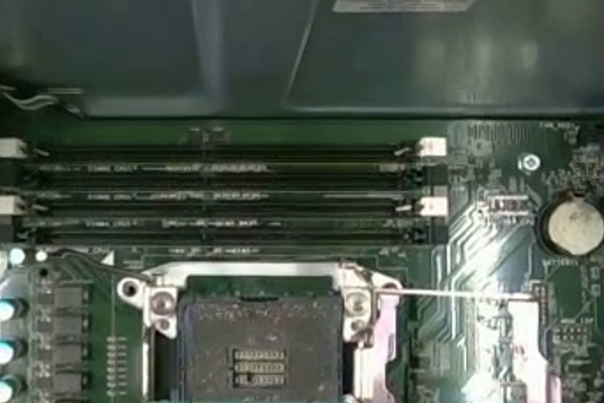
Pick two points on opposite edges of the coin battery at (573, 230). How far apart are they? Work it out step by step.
Real size ≈ 2.1 cm
Endpoints: (573, 197), (573, 257)
Apparent size = 257 - 197 = 60 px
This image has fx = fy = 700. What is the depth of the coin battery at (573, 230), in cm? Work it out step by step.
Depth = focal length · real size / apparent size = 700 · 2.1 / 60 = 24.5 cm
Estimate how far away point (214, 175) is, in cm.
25.8
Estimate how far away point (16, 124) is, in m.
0.262
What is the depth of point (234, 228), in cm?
25.6
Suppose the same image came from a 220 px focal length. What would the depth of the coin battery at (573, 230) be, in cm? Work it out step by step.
Depth = focal length · real size / apparent size = 220 · 2.1 / 60 = 7.7 cm
